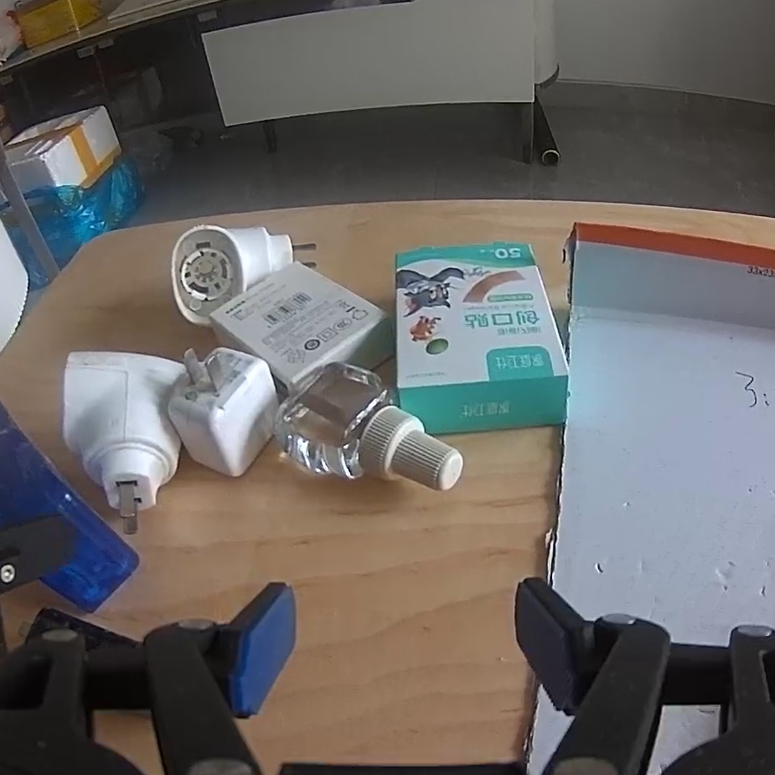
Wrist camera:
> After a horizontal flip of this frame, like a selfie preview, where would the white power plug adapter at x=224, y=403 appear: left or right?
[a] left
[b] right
b
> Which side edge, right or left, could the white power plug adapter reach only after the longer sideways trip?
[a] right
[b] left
a
